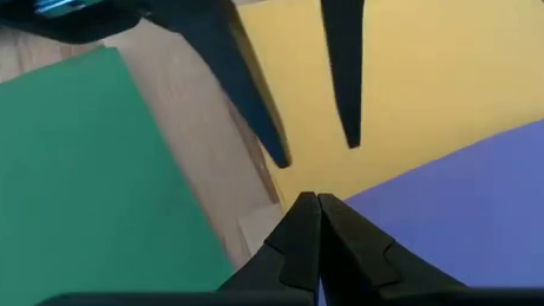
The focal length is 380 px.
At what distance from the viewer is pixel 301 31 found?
31.8 cm

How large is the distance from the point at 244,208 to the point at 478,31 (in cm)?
26.0

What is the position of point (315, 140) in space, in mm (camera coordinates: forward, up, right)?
(275, 9, 31)

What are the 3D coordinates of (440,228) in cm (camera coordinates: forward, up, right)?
(25.3, -5.0, 11.3)

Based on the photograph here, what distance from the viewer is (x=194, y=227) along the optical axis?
0.24 meters

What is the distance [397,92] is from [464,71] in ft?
0.22

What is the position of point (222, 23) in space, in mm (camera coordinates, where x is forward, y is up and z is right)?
(126, 43, -16)

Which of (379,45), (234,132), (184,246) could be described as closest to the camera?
(184,246)

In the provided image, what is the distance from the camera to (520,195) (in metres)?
0.27

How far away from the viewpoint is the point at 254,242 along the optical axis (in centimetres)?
24.3

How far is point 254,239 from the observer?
0.24 metres

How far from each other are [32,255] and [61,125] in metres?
0.09

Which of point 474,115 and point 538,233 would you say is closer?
point 538,233

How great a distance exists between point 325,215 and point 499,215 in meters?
0.23

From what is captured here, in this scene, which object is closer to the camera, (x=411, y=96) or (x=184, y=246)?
(x=184, y=246)

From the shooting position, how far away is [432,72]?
0.31 m

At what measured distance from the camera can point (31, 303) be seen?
219mm

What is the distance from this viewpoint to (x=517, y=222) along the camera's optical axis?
0.26 meters

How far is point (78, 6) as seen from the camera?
13.5cm

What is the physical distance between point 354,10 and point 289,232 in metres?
0.08

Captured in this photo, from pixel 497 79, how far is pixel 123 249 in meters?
0.31

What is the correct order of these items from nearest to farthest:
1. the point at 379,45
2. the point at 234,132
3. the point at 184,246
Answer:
the point at 184,246 → the point at 234,132 → the point at 379,45

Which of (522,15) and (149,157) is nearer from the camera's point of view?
(149,157)
